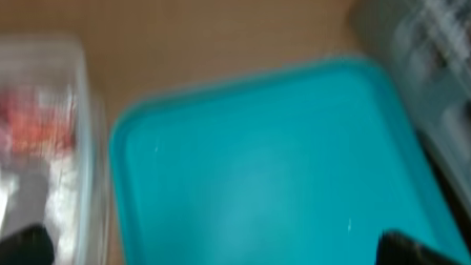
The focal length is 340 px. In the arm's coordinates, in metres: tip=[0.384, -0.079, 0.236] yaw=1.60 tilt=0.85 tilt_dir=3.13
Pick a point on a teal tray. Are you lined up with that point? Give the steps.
Teal tray: pixel (271, 167)
Where the gripper would land if lowered straight down: (200, 258)
Error right in the image ≈ 0.071 m
Error up in the image ≈ 0.086 m
Image right, in the arm's axes = (cos(yaw), sin(yaw)) = (cos(1.60), sin(1.60)) = (-0.029, 1.000)
Image up, in the arm's axes = (-sin(yaw), cos(yaw)) = (-1.000, -0.029)
Move = error right × image right + error up × image up = 0.071 × (-0.029, 1.000) + 0.086 × (-1.000, -0.029) = (-0.088, 0.069) m
New position = tip + move = (0.384, -0.079) + (-0.088, 0.069) = (0.296, -0.010) m
Distance to move = √((-0.088)² + 0.069²) = 0.112 m
Lined up (within 0.02 m)? 0.112 ≥ 0.02, so no
